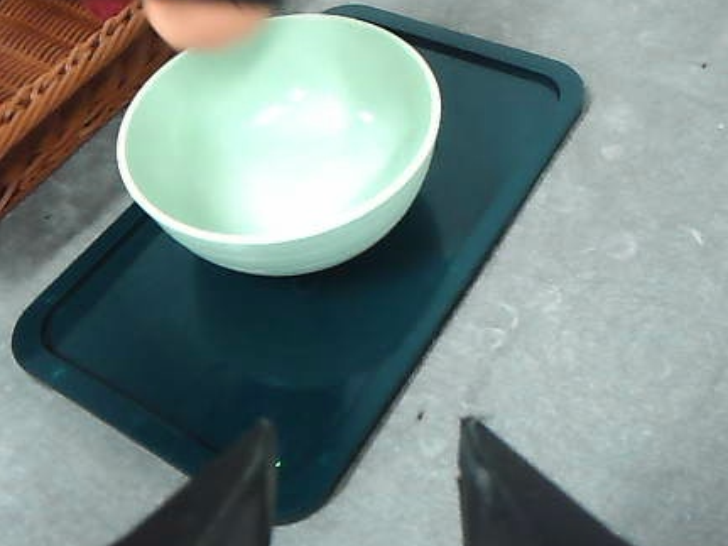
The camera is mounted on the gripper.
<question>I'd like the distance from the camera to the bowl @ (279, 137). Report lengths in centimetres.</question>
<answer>36.7 cm.</answer>
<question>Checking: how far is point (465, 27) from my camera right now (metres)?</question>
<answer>Approximately 0.429 m.</answer>
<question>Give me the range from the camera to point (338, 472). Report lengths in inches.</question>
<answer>About 11.1 in from the camera.</answer>
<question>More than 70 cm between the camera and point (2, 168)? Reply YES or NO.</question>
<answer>NO</answer>
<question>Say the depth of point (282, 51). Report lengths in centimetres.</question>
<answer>It's about 35.6 cm away.</answer>
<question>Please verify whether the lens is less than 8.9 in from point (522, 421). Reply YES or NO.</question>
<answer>NO</answer>
